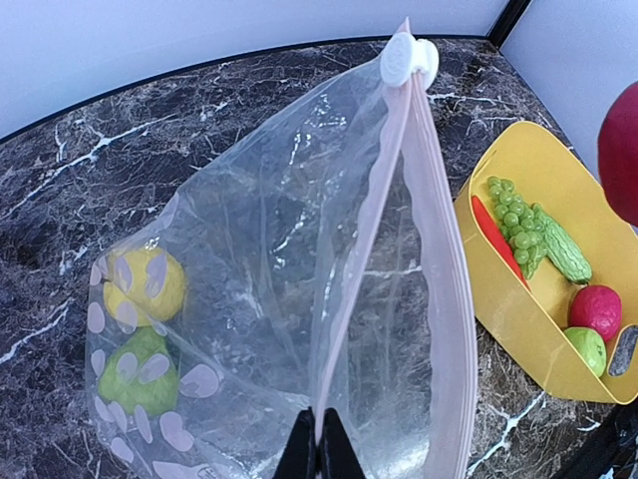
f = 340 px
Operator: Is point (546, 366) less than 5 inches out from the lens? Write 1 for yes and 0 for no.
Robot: 0
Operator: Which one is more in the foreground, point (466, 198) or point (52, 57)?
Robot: The closer one is point (466, 198).
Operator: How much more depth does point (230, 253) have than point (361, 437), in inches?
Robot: Point (230, 253) sits 2.2 inches further back.
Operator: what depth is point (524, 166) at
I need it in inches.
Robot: The camera is 14.6 inches from point (524, 166).
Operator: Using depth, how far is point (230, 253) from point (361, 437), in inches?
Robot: That's roughly 8.9 inches.
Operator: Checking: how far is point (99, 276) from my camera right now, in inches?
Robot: 12.1 inches.
